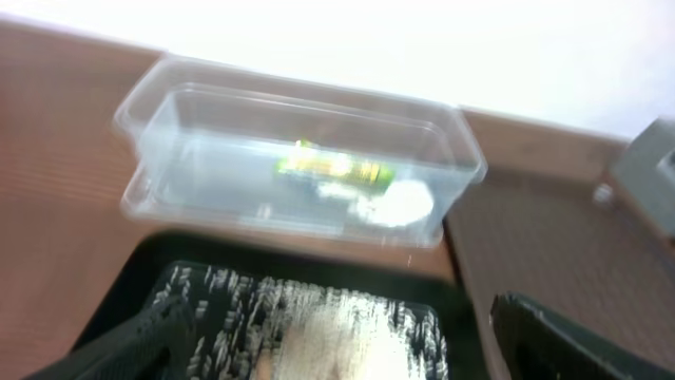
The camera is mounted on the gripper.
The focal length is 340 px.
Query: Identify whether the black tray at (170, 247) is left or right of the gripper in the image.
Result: Left
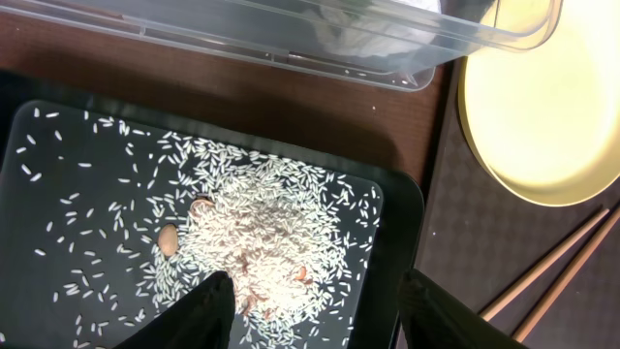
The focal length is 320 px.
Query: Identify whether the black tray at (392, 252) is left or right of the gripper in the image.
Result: Right
